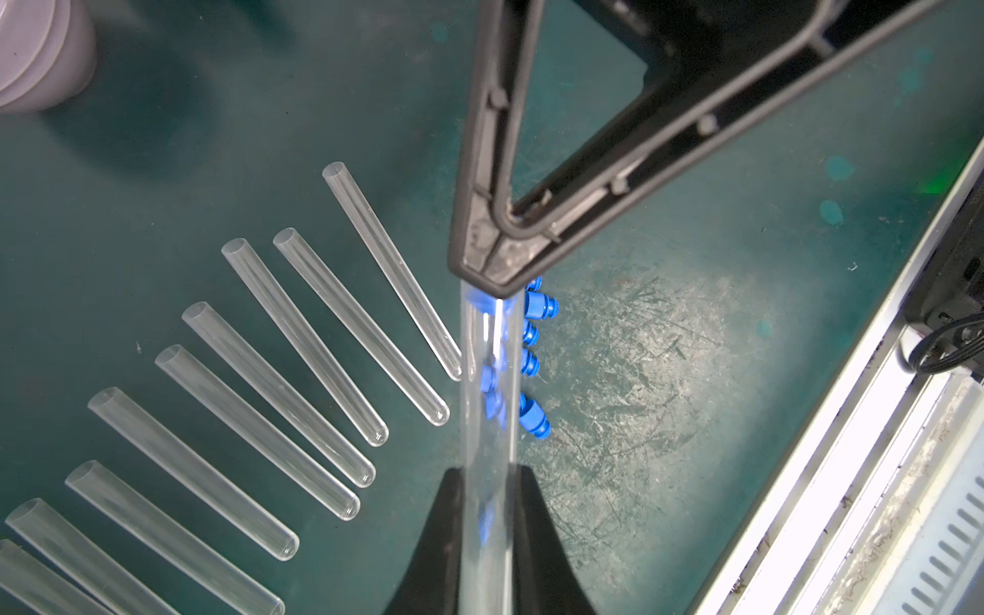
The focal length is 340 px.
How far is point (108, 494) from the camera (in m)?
0.210
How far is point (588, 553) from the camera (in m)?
0.217
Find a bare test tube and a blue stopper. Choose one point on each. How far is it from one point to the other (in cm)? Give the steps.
Bare test tube: at (288, 240), depth ~ 21.9 cm
Blue stopper: at (534, 421), depth ~ 20.7 cm
Offset across the image ~ 18.7 cm
Depth offset = 21.9 - 20.7 = 1.2 cm
Total distance = sqrt(offset across the image**2 + depth offset**2) = sqrt(18.7**2 + 1.2**2) = 18.7 cm
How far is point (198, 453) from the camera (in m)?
0.212
